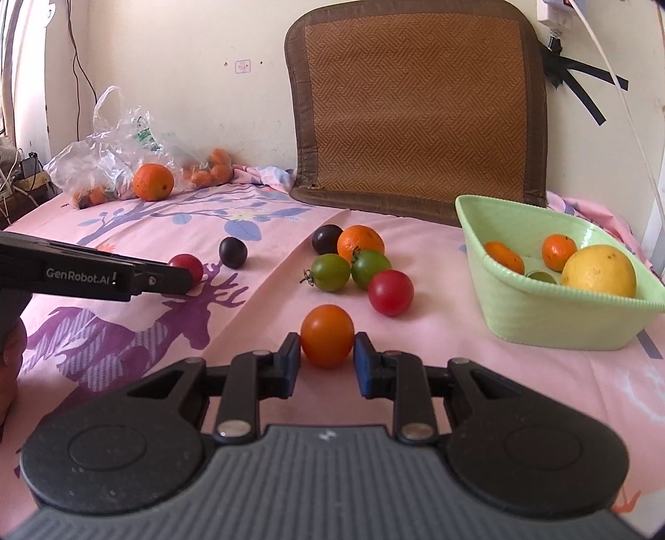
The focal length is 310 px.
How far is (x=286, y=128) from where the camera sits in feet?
1.601

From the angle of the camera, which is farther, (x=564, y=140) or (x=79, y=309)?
(x=564, y=140)

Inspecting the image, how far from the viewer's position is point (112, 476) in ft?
0.116

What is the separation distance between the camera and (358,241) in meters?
0.239

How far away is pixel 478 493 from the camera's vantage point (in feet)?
0.121

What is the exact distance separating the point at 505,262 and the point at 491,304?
4.0cm

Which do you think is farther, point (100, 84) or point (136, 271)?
point (100, 84)

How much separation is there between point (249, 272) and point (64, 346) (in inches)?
6.37

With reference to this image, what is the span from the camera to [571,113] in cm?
30.5

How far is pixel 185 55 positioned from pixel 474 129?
549 millimetres

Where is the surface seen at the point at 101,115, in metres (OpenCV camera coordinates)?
(-0.422, -0.285, 0.422)

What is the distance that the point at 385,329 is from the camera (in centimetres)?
18.6

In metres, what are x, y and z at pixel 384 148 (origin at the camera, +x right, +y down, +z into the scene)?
(0.089, -0.175, 0.433)

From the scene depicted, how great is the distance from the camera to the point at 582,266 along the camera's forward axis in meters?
0.152

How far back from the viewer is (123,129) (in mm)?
456

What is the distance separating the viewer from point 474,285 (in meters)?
0.226

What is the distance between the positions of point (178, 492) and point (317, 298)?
179mm

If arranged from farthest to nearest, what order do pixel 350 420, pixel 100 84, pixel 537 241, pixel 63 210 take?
pixel 100 84
pixel 63 210
pixel 537 241
pixel 350 420

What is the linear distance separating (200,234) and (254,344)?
0.618 ft

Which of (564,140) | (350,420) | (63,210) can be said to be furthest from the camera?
(63,210)

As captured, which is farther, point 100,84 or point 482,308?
point 100,84

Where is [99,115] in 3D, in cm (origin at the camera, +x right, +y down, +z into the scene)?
(-42.1, -28.4, 41.7)

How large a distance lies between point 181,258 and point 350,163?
331 millimetres
